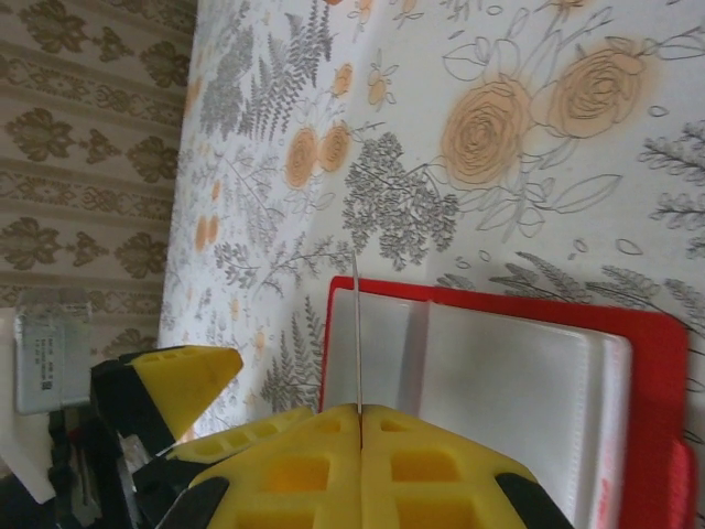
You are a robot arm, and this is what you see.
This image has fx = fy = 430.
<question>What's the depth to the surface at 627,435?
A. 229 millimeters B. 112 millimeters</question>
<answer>B.</answer>
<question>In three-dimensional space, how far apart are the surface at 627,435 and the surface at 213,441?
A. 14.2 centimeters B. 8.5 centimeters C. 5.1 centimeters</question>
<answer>A.</answer>
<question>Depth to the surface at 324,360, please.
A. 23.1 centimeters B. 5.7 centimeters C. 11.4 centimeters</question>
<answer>A.</answer>
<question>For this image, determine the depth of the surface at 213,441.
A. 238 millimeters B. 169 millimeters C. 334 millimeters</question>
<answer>B.</answer>
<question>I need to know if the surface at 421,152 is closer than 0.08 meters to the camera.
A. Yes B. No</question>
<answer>B.</answer>
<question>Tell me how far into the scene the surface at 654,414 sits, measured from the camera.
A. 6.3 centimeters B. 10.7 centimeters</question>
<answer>B.</answer>
